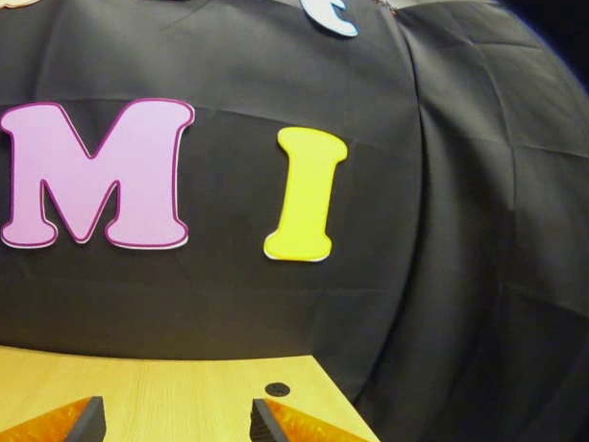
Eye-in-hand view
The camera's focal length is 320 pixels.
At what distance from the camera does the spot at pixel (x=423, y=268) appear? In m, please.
0.764 metres.
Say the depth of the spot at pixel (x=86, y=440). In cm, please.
6.9 centimetres.
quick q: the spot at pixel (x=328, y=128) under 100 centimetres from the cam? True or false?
True.
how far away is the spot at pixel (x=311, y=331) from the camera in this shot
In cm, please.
68.3 centimetres.
